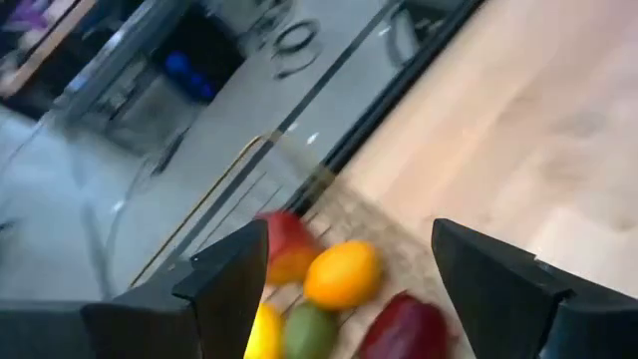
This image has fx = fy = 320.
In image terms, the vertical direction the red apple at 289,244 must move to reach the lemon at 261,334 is down.
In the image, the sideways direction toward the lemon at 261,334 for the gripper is left.
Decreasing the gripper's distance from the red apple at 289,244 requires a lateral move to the left.
